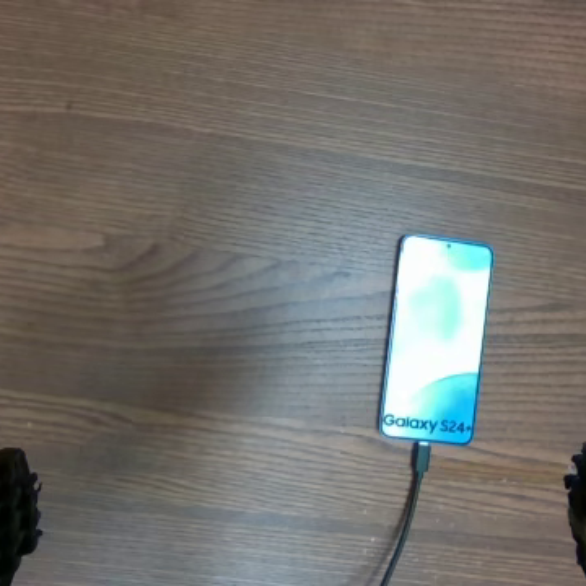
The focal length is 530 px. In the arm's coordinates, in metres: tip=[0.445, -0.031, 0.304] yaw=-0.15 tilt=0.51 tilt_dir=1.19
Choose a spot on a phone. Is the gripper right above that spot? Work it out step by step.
Phone: at (441, 295)
Spot straight below the gripper: (235, 355)
Offset right in the picture ≈ 0.159 m
Offset up in the picture ≈ 0.047 m
Picture right, in the arm's axes = (cos(yaw), sin(yaw)) = (cos(-0.15), sin(-0.15)) = (0.989, -0.149)
Picture up, in the arm's axes = (-sin(yaw), cos(yaw)) = (0.149, 0.989)
Move = offset right × picture right + offset up × picture up = 0.159 × (0.989, -0.149) + 0.047 × (0.149, 0.989) = (0.164, 0.023) m
Target = tip + move = (0.445, -0.031) + (0.164, 0.023) = (0.609, -0.008) m
Length of the move = √(0.164² + 0.023²) = 0.166 m
Lined up (within 0.02 m)? 0.166 ≥ 0.02, so no
